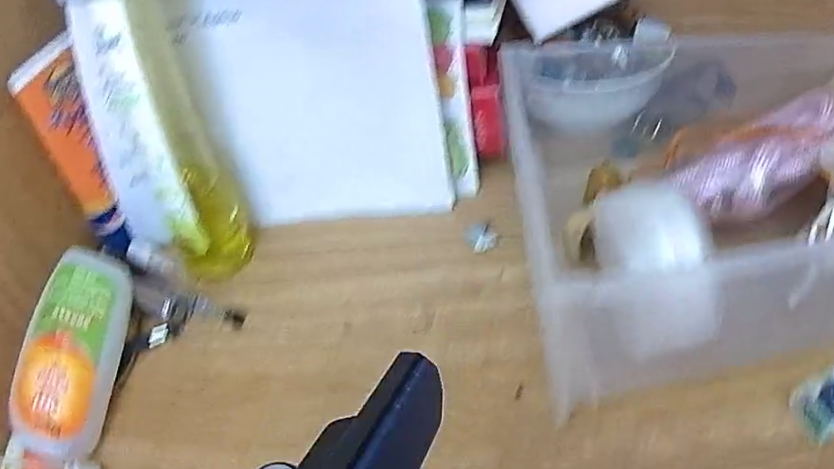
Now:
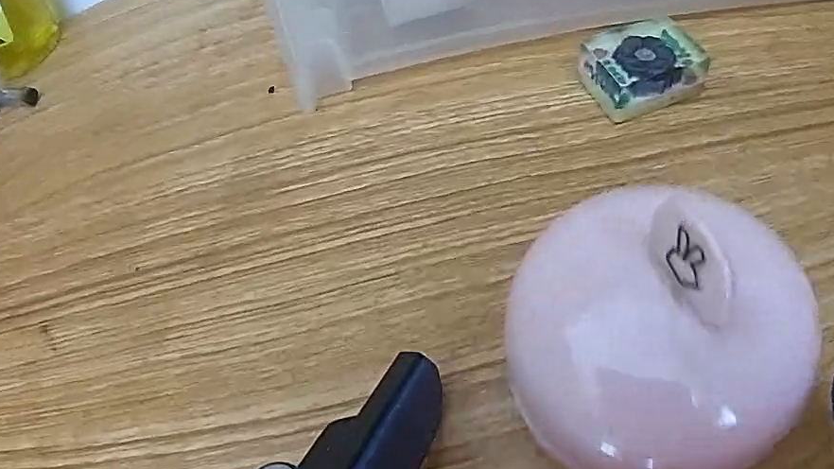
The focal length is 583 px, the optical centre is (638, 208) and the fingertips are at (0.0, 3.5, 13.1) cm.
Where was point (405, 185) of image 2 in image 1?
out of view
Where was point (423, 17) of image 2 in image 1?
[665, 354]
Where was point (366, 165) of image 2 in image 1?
out of view
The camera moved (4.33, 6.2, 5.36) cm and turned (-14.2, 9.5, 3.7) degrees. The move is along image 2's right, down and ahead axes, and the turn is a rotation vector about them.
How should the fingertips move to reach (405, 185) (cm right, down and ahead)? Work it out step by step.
Same point in image 1: out of view, so can't triangulate
Depth: about 15.1 cm
Right of the camera: about -6.4 cm
Down from the camera: about -0.6 cm
Offset = (right, down, depth) - fingertips = (-6.4, -0.6, 15.1) - (0.0, 3.5, 13.1) = (-6.4, -4.1, 2.0) cm
Between the fingers? no
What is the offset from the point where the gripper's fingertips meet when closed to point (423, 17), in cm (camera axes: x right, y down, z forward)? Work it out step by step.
Same point in image 1: (665, 354)
Lens distortion: too large to triangulate
Depth: about 16.1 cm
Right of the camera: about -6.5 cm
Down from the camera: about -5.8 cm
Offset = (right, down, depth) - fingertips = (-6.5, -5.8, 16.1) - (0.0, 3.5, 13.1) = (-6.5, -9.3, 3.0) cm
Between the fingers? no
